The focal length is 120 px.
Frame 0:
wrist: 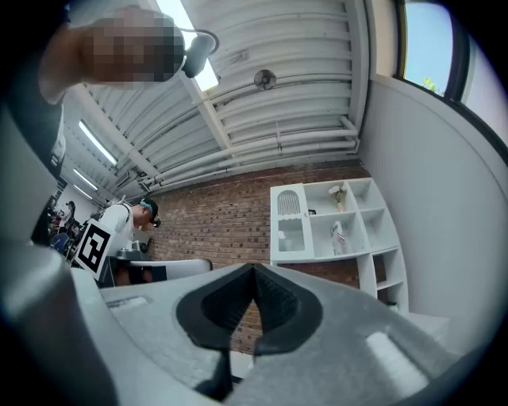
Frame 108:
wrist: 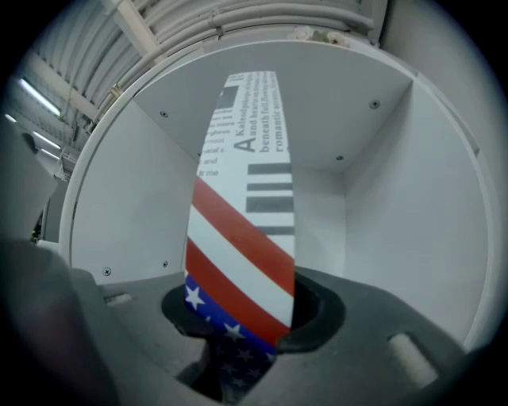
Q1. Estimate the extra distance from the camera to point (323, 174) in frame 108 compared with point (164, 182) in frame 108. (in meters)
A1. 0.05

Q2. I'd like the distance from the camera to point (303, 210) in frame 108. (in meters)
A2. 0.26

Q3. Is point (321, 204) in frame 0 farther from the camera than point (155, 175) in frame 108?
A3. yes

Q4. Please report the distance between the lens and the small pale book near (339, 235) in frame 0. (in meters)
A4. 0.80

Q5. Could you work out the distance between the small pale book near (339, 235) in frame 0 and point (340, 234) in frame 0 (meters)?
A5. 0.02

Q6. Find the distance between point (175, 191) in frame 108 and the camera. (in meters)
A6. 0.25

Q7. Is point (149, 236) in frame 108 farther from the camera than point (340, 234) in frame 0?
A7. no

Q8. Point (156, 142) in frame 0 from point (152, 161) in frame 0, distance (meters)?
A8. 0.70

